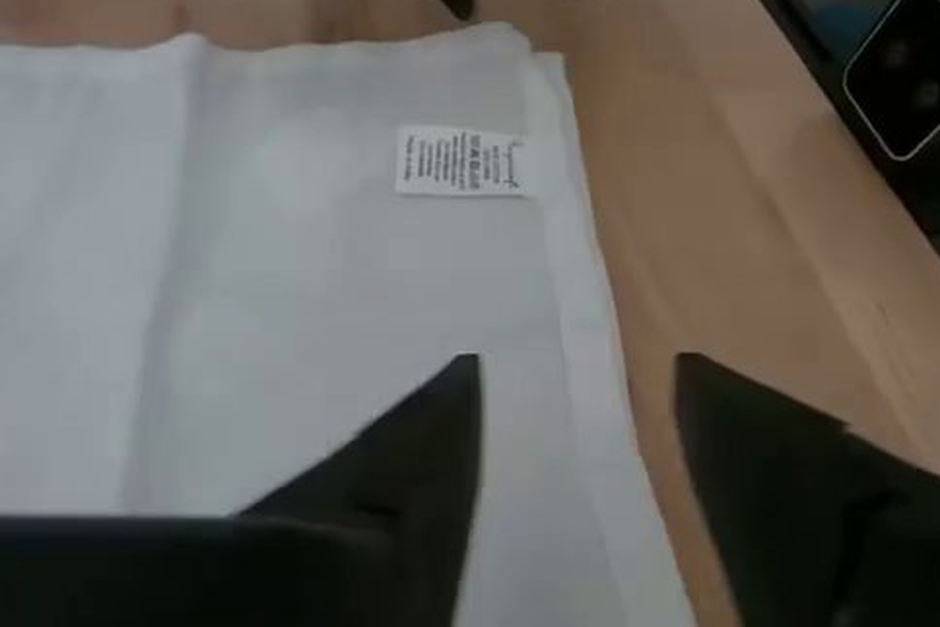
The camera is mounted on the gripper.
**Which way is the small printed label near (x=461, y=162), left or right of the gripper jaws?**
left

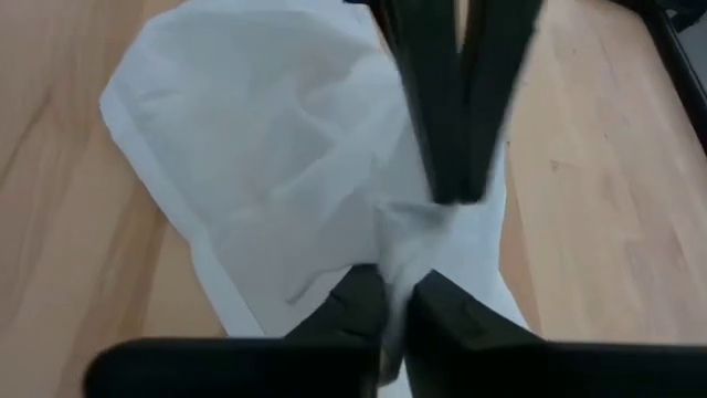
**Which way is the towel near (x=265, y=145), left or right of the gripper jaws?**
left

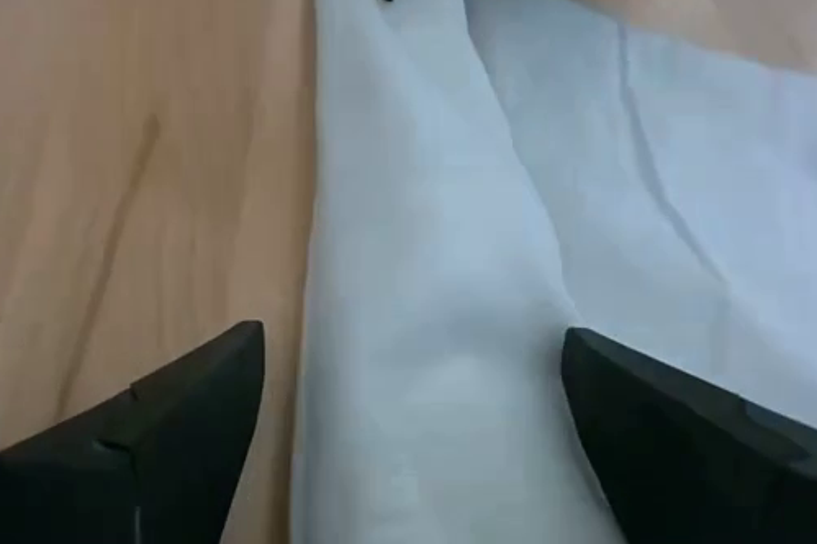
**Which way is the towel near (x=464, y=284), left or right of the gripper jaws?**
right

